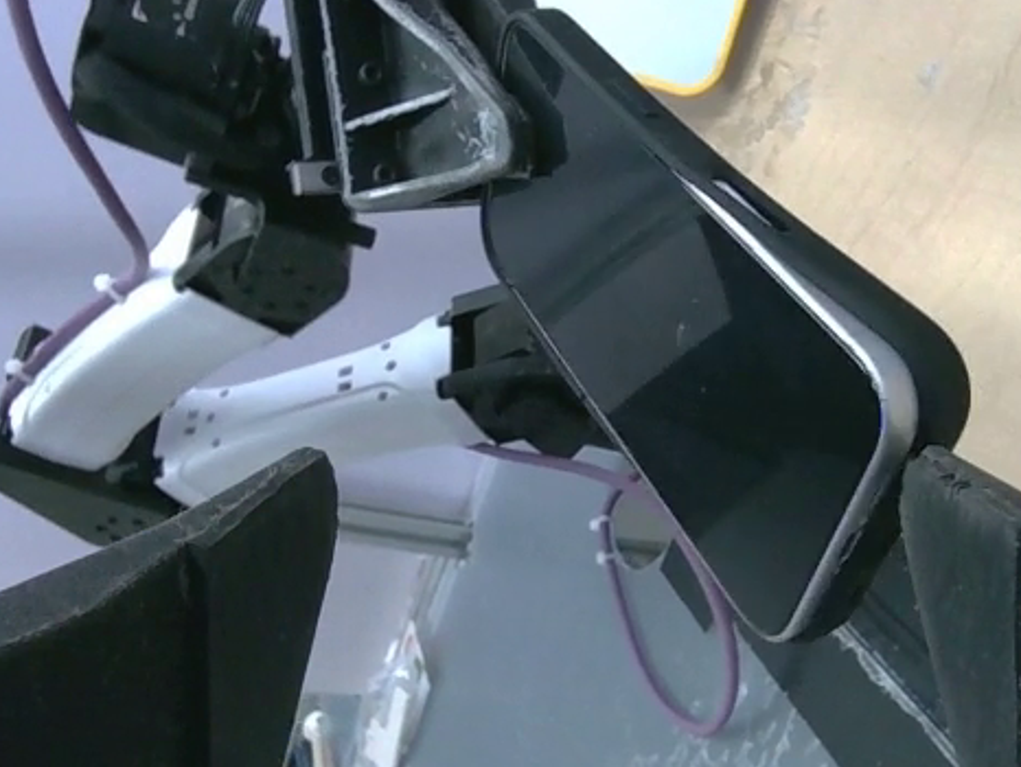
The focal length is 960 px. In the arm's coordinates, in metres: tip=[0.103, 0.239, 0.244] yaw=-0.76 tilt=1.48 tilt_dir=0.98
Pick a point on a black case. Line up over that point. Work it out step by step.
Black case: pixel (807, 255)
Spot straight below the gripper: (797, 504)
Error right in the picture ≈ 0.022 m
Error up in the picture ≈ 0.035 m
Picture right, in the arm's axes = (cos(yaw), sin(yaw)) = (cos(-0.76), sin(-0.76)) = (0.725, -0.689)
Picture up, in the arm's axes = (-sin(yaw), cos(yaw)) = (0.689, 0.725)
Move = error right · picture right + error up · picture up = 0.022 · (0.725, -0.689) + 0.035 · (0.689, 0.725) = (0.040, 0.010) m
New position = tip + move = (0.103, 0.239) + (0.040, 0.010) = (0.143, 0.249) m
Length of the move = √(0.040² + 0.010²) = 0.041 m
Already lined up (within 0.02 m)? 0.041 ≥ 0.02, so no
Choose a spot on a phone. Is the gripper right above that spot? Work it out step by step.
Phone: pixel (750, 388)
Spot straight below the gripper: (797, 504)
Error right in the picture ≈ 0.000 m
Error up in the picture ≈ 0.021 m
Picture right, in the arm's axes = (cos(yaw), sin(yaw)) = (cos(-0.76), sin(-0.76)) = (0.725, -0.689)
Picture up, in the arm's axes = (-sin(yaw), cos(yaw)) = (0.689, 0.725)
Move = error right · picture right + error up · picture up = 0.000 · (0.725, -0.689) + 0.021 · (0.689, 0.725) = (0.014, 0.015) m
New position = tip + move = (0.103, 0.239) + (0.014, 0.015) = (0.117, 0.254) m
Length of the move = √(0.014² + 0.015²) = 0.021 m
Lined up (within 0.02 m)? 0.021 ≥ 0.02, so no
